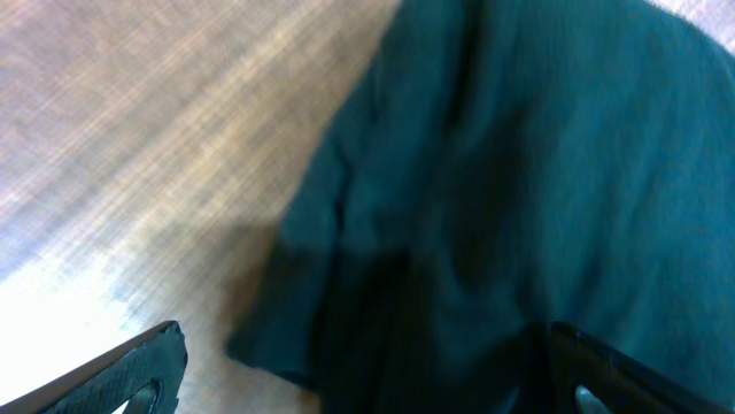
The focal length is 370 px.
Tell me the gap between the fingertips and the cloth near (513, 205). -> 52 mm
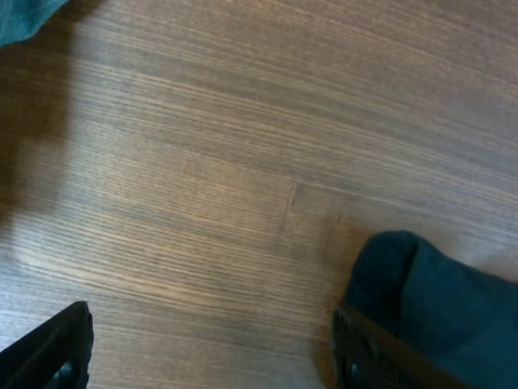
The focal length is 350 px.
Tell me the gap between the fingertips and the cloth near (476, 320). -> 230 mm
